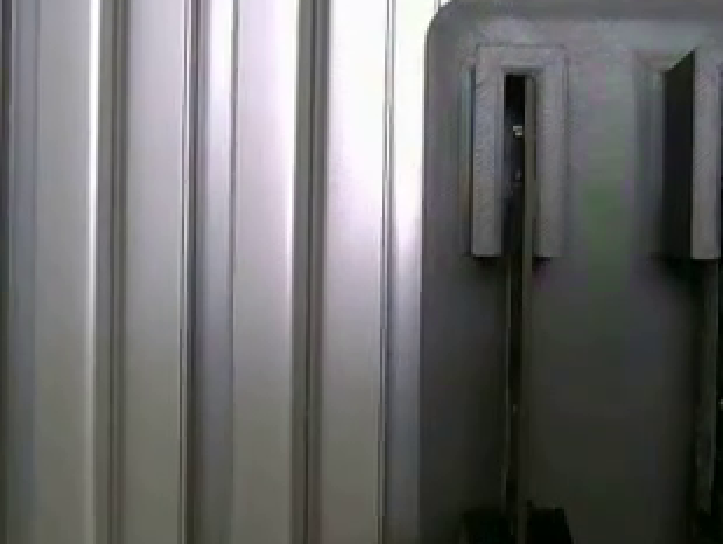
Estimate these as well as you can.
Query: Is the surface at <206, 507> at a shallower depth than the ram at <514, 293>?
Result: No.
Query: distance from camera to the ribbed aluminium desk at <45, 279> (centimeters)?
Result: Its depth is about 19.0 cm.
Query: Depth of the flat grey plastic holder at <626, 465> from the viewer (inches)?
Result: 6.6 in, roughly.
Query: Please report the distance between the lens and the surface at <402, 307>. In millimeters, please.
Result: Somewhere near 183 mm.
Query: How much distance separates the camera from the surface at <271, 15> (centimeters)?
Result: Roughly 18.5 cm.
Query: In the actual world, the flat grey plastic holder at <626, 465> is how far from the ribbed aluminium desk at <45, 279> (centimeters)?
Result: Somewhere around 12.0 cm.
